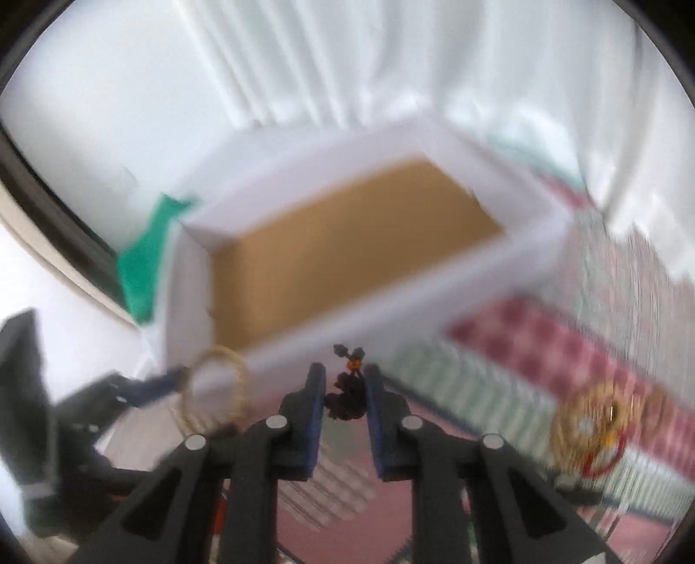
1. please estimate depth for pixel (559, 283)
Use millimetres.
260 millimetres
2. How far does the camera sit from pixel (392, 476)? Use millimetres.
64 millimetres
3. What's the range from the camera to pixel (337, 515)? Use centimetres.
20.9 centimetres
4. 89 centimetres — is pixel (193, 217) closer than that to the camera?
yep
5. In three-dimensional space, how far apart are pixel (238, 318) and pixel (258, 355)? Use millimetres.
168 millimetres
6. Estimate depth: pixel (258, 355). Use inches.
8.5 inches
